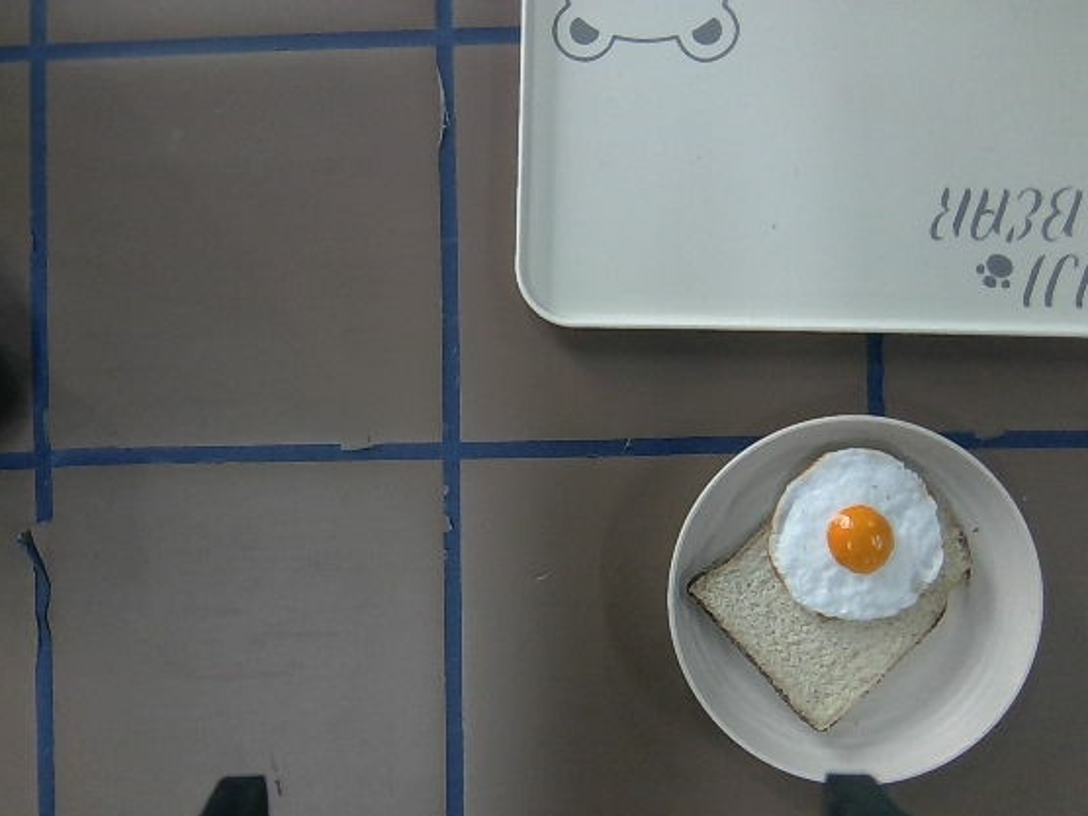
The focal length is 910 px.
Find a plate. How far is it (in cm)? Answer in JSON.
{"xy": [955, 685], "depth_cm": 50.1}
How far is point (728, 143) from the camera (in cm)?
51.5
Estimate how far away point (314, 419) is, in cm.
52.7
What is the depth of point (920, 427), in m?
0.51
